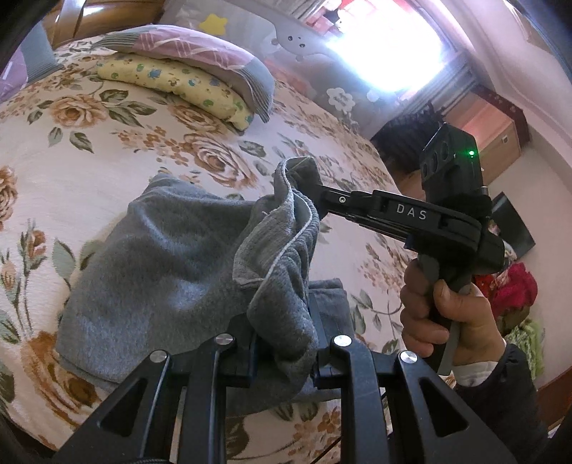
| the point at x=365, y=332 z distance from camera (inches) | 14.4 |
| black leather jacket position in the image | No black leather jacket in this image. |
